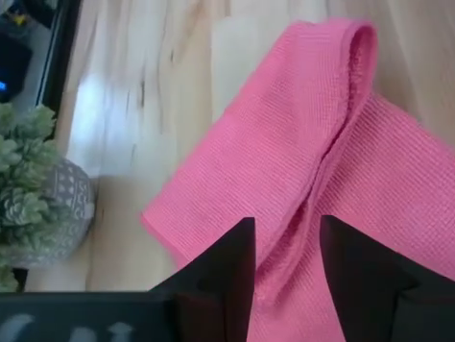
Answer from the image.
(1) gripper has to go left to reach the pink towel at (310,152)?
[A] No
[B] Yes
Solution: A
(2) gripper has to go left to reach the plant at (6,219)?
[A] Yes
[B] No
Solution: A
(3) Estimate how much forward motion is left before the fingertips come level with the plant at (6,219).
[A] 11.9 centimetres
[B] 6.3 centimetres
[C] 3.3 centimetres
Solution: B
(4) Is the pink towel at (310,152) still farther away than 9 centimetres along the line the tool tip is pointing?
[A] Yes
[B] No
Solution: B
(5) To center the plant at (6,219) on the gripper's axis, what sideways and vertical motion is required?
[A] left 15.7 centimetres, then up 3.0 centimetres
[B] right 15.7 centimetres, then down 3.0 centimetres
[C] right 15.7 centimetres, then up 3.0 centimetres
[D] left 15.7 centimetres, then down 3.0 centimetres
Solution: D
